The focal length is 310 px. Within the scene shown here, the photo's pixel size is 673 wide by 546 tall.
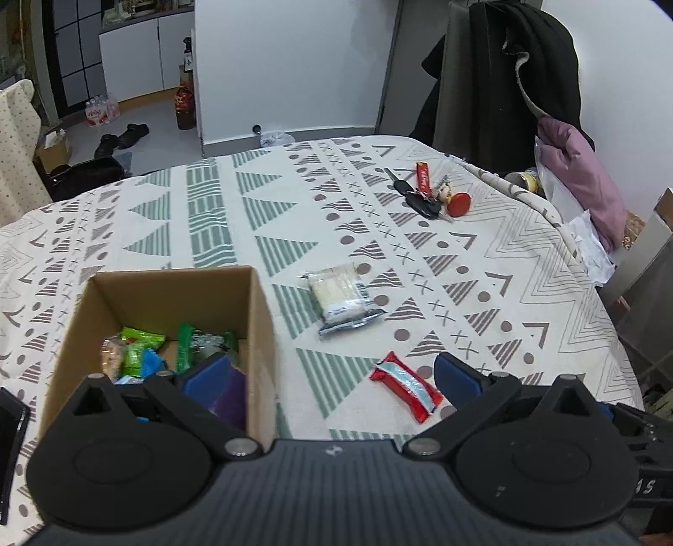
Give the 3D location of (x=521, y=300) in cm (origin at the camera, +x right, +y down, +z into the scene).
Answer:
(24.9, 2.6, 35.8)

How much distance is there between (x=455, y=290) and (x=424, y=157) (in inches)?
12.06

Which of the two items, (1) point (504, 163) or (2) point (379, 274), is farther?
(1) point (504, 163)

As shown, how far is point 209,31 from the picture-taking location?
917 mm

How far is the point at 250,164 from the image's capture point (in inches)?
19.81

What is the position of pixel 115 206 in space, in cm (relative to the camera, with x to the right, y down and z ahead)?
(-36.1, -12.4, 41.8)

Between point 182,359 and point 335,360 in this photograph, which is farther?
point 335,360

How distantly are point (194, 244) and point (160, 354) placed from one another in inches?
6.48

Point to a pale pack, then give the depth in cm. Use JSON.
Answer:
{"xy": [341, 298], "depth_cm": 31.1}

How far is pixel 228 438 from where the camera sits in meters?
0.06

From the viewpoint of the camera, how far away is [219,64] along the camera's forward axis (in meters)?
1.06

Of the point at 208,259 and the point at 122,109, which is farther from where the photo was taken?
the point at 122,109

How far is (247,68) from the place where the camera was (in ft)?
3.70

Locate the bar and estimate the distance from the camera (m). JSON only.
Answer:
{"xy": [406, 393], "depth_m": 0.263}

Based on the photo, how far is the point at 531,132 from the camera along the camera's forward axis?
0.59m

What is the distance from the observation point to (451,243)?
0.41m

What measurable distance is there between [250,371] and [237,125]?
148.2 cm

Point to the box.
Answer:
[261, 319]

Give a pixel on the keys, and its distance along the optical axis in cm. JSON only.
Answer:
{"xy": [419, 199], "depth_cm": 46.3}

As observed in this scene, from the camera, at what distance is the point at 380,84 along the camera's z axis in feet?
4.58

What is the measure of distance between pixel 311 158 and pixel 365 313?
334mm
